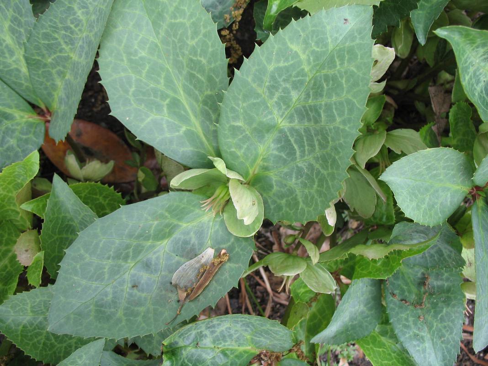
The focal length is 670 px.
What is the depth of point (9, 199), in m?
0.335
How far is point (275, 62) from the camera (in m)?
0.279
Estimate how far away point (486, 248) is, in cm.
29.4
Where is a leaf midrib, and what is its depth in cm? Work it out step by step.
Pixel: (294, 106)
Edges: (246, 183), (361, 16)
Size in pixels = √((361 − 246)² + (183 − 16)²) = 203 px
Actual size ≈ 9.0 cm
Depth = focal length × actual size / size in pixels = 670 × 9.0 / 203 = 29.7 cm
